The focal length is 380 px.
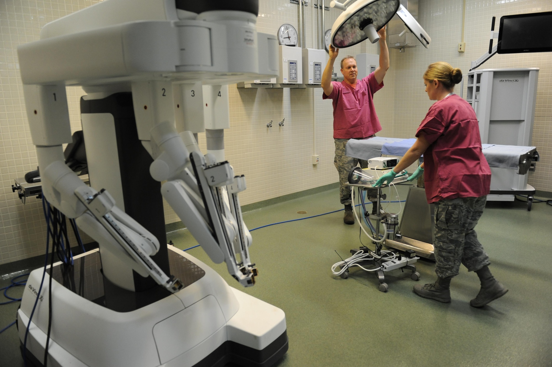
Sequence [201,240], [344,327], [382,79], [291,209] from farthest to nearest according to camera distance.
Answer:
[291,209], [382,79], [344,327], [201,240]

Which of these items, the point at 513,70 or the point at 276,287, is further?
the point at 513,70

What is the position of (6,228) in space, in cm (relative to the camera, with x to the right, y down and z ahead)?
(-213, 36, 301)

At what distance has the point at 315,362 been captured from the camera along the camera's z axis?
76.6 inches

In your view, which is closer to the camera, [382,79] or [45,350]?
[45,350]

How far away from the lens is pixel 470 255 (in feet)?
7.85

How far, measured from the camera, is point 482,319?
89.8 inches

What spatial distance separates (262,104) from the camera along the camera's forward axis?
4633 millimetres

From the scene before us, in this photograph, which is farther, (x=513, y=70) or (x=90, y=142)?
(x=513, y=70)

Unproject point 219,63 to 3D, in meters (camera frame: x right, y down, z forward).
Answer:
(-0.19, -0.41, 1.30)

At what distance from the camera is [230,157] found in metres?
4.37

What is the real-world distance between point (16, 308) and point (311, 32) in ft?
14.2

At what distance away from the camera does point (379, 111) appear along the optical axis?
629 cm

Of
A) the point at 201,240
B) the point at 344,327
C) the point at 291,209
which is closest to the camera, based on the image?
the point at 201,240

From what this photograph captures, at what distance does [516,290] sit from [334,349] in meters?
1.45

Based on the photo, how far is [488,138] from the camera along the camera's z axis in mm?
4738

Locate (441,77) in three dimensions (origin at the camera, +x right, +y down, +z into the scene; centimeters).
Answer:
(101, -65, 234)

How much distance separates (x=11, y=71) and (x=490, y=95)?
488cm

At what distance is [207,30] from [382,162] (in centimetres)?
186

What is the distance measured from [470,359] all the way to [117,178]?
1934 millimetres

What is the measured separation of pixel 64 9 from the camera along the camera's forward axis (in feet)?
10.2

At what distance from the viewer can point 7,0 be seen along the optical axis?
283 centimetres

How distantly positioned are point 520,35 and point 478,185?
299cm
